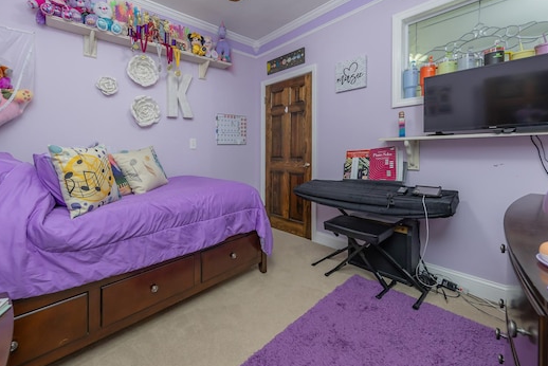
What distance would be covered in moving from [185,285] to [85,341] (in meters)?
0.61

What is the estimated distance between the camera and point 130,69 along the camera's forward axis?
263 centimetres

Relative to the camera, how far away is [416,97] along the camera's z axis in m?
2.29

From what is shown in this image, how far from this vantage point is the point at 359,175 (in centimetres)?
264

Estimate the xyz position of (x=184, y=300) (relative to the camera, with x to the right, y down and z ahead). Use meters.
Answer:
(-0.67, 0.89, 1.98)

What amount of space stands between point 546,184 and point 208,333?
2372 mm

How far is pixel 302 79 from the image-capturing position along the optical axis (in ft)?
10.8

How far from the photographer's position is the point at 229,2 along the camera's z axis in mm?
2787

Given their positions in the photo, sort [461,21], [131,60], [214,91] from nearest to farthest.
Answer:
[461,21]
[131,60]
[214,91]

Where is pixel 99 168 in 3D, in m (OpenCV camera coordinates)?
(-1.06, -0.09, 1.60)

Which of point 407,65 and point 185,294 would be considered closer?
point 185,294

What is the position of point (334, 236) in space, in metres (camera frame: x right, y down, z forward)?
(0.69, 0.61, 3.07)

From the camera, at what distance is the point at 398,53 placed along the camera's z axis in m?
2.40

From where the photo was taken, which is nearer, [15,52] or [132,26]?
[15,52]

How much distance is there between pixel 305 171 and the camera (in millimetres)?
3320

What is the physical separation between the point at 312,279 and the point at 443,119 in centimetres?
165

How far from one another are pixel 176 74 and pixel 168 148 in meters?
0.81

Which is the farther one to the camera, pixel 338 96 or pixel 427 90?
pixel 338 96

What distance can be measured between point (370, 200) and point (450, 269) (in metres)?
0.96

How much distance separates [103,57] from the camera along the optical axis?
2501 mm

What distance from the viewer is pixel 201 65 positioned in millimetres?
3153

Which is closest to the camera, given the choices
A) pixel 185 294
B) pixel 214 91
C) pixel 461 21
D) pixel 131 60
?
pixel 185 294

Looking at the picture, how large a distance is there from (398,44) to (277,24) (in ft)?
5.19
